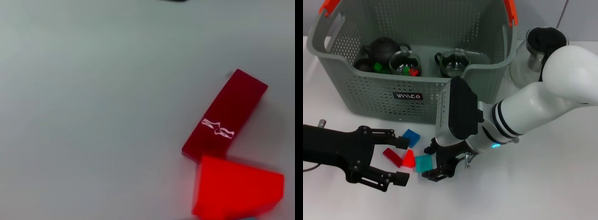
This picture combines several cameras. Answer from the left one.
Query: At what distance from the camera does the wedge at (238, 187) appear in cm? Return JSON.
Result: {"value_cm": 19.7}
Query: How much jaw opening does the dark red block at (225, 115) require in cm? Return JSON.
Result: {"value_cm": 1.6}
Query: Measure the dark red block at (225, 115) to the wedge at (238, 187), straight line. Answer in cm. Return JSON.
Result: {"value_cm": 3.3}
